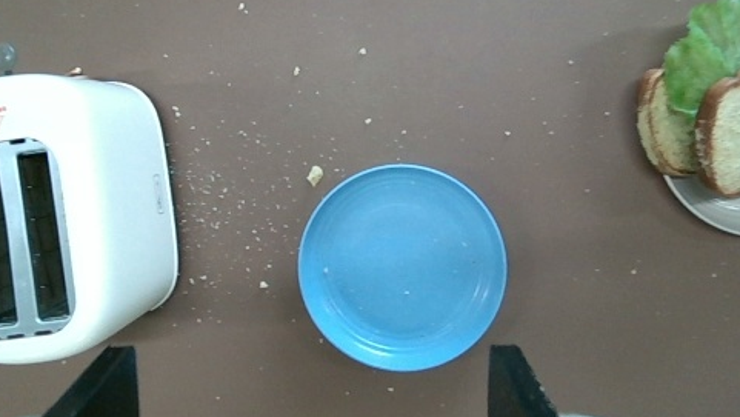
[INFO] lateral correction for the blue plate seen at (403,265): right
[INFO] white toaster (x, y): (54,216)
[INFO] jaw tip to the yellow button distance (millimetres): Not visible.
